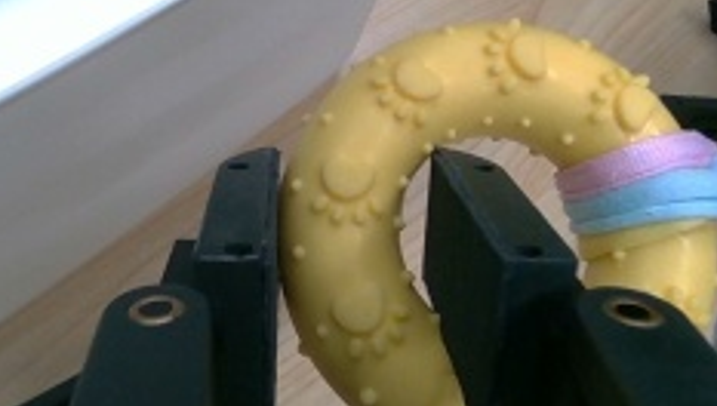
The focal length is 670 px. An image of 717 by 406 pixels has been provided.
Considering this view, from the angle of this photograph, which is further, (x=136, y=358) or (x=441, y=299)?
(x=441, y=299)

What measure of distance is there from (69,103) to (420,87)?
94 mm

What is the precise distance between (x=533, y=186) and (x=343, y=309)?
0.260 m

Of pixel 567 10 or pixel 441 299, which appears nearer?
pixel 441 299

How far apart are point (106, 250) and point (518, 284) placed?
230 millimetres

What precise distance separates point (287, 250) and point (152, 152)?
137 millimetres

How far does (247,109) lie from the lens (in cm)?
25.7

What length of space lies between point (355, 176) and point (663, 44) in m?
0.357

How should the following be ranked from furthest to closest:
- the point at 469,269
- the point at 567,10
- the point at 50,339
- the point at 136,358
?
the point at 567,10 > the point at 50,339 > the point at 469,269 > the point at 136,358

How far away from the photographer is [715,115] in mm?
334

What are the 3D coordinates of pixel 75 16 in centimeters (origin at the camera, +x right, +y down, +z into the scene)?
(-13.6, -8.9, 30.5)

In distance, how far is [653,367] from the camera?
0.216ft

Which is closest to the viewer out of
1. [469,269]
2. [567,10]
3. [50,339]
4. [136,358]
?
[136,358]

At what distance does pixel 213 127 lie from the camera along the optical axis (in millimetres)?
244

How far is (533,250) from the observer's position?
0.257 ft

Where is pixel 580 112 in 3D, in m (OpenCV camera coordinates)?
(0.031, -0.013, 0.097)

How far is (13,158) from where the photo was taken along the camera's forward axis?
151 millimetres

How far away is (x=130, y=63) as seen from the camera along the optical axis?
0.156m

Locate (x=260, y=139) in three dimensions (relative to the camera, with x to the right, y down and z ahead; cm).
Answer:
(-4.6, -2.9, 30.7)

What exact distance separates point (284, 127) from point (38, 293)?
130mm

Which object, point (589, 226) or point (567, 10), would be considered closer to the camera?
point (589, 226)

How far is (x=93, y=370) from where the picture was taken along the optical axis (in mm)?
61

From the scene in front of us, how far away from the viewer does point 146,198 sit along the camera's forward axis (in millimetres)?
249
